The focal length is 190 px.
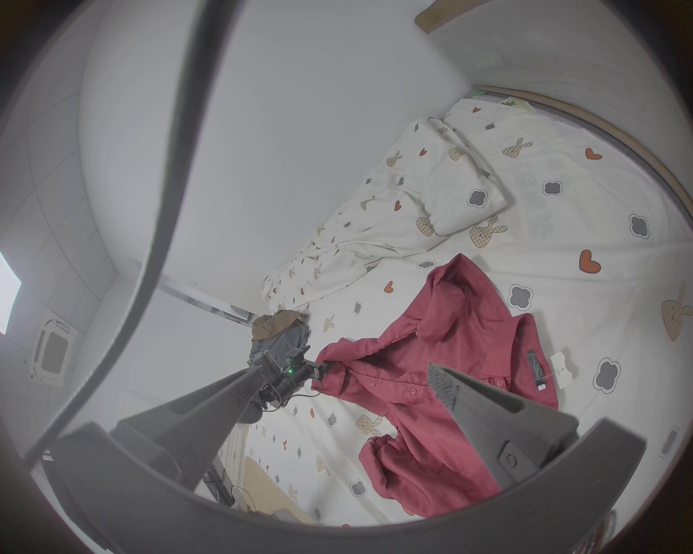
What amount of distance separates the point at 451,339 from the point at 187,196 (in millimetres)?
1649

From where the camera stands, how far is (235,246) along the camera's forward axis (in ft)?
4.633

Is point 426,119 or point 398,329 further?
point 426,119

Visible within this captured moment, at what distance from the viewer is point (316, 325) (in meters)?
0.829

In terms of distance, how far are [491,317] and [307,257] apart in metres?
0.964

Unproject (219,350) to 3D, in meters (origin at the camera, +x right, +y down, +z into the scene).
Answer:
(-2.126, 1.232, 2.675)

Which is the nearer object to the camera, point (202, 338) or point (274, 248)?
point (274, 248)

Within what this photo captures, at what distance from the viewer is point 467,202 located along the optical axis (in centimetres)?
34.9

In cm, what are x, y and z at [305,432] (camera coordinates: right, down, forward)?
(-14.6, 55.4, 54.5)

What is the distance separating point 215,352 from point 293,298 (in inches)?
100.96

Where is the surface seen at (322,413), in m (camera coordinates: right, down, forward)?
(-0.078, 0.443, 0.525)

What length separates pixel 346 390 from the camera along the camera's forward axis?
1.418ft

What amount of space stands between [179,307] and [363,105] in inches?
147.01

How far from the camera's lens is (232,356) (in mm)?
2766

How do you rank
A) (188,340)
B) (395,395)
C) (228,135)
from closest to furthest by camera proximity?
(395,395) → (228,135) → (188,340)

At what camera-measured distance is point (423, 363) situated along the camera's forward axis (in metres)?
0.336

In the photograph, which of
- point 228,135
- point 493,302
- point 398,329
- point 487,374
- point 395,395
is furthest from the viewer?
point 228,135

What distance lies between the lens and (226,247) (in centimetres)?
142.6

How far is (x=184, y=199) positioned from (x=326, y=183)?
1.062 m

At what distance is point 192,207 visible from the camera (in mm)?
1089

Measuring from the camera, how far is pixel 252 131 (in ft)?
2.449

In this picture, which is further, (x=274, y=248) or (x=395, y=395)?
(x=274, y=248)

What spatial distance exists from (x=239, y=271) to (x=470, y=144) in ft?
6.327
